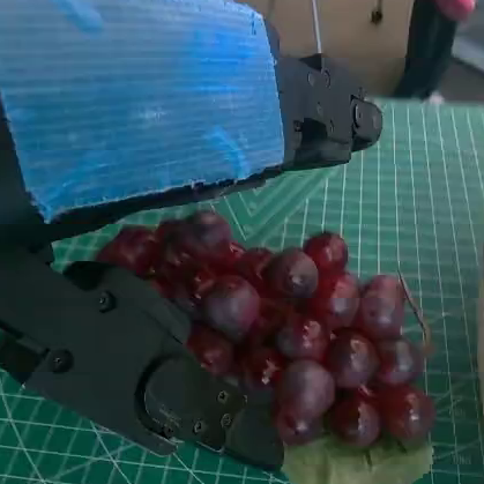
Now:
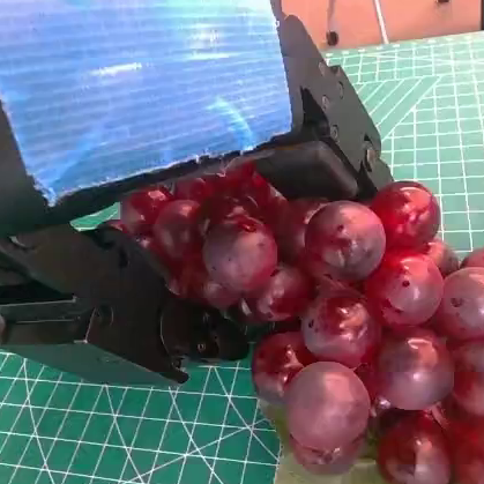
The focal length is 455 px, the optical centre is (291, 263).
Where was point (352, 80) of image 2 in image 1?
hidden
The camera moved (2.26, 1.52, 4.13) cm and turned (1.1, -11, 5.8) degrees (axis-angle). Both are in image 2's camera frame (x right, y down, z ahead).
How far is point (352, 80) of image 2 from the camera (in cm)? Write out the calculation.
In image 1: hidden, so can't triangulate
Estimated depth ≈ 25.5 cm
